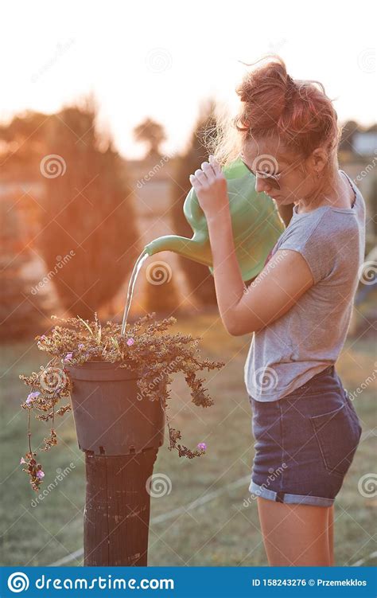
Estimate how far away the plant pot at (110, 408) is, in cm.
158.9
